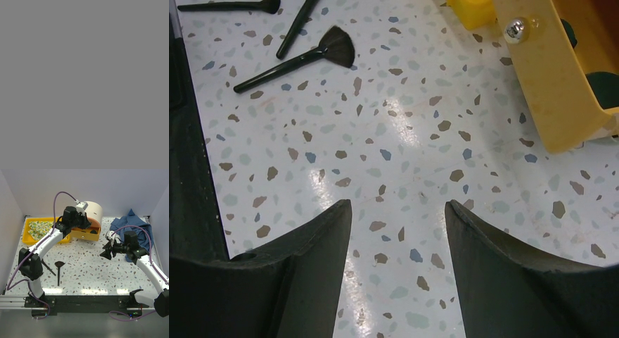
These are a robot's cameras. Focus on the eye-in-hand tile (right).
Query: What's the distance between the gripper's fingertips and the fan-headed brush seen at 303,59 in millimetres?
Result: Roughly 350 millimeters
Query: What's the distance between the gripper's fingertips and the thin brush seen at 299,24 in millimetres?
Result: Roughly 408 millimeters
